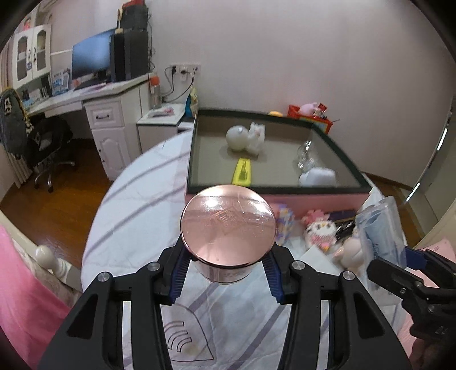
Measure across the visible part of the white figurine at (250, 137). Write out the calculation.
Actual size: about 6.7 cm
Endpoints: (226, 133), (264, 140)
Size in pixels = sqrt((264 - 226)^2 + (140 - 133)^2) = 39 px
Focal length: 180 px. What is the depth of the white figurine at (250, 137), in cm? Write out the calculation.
Depth = focal length * actual size / size in pixels = 180 * 6.7 / 39 = 30.9 cm
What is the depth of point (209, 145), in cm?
32.9
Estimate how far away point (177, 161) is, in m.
0.286
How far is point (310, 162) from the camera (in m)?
0.289
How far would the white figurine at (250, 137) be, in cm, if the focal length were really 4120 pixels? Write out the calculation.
Depth = focal length * actual size / size in pixels = 4120 * 6.7 / 39 = 707.8 cm
